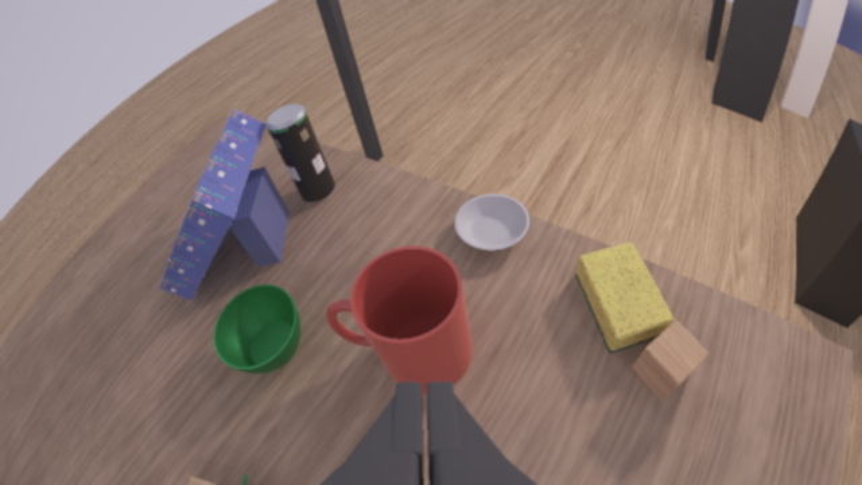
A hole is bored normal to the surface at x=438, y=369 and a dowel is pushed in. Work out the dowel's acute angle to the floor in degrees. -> 0
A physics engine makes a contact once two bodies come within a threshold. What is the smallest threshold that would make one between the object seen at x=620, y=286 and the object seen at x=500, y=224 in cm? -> 6.7
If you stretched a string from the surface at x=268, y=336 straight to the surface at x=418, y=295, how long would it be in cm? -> 17.8
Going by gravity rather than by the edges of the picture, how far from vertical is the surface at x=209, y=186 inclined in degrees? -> 41
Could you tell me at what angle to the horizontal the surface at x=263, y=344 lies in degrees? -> 0
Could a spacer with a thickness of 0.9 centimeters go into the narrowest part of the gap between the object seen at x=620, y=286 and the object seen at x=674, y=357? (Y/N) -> N
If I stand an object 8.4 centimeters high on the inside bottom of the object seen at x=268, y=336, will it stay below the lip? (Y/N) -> N
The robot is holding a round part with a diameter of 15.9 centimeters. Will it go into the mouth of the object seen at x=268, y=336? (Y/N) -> N
